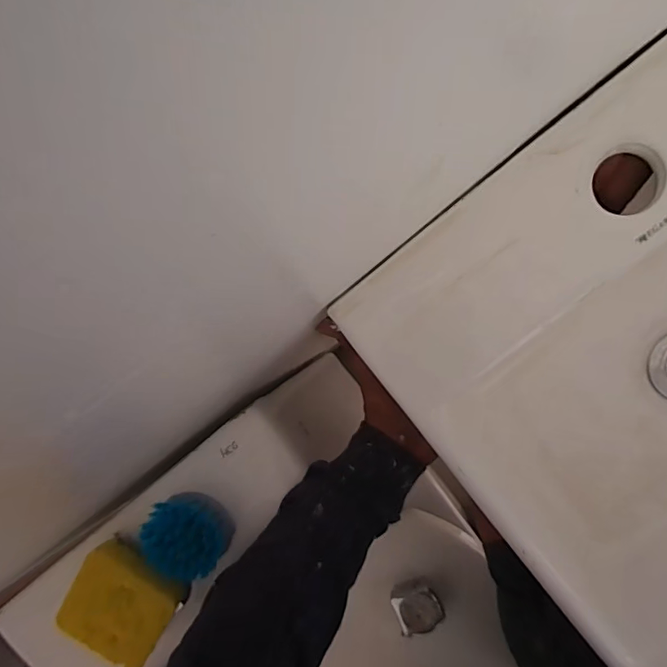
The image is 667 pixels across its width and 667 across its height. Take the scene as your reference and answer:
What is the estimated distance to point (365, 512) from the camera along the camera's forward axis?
371 mm

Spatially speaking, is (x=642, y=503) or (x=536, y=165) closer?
(x=536, y=165)

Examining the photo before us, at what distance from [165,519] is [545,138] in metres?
0.36

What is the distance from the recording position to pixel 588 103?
0.867ft

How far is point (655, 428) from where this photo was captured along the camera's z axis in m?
0.34

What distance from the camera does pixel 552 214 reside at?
265 mm

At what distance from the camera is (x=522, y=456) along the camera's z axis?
0.34 meters

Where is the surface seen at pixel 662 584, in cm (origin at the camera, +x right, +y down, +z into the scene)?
(21.4, 16.4, 30.6)

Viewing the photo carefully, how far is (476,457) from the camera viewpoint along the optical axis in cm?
33.7

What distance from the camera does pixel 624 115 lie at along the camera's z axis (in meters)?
0.26

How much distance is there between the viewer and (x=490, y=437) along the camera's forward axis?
34.2cm

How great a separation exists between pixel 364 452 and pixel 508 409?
0.11 meters

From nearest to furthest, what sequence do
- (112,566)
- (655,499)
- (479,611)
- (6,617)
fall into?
(655,499), (112,566), (6,617), (479,611)

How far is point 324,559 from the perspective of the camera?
353mm

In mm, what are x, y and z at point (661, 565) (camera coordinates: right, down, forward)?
(216, 153, 310)

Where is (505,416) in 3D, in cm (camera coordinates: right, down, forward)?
(12.4, 6.0, 34.4)

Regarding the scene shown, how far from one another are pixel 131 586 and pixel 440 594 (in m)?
0.52

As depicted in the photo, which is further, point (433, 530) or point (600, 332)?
point (433, 530)

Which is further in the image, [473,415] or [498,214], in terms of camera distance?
[473,415]

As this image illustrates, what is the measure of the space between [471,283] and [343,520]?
0.665 feet

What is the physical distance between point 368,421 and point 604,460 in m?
0.17

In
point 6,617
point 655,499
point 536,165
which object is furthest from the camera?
point 6,617
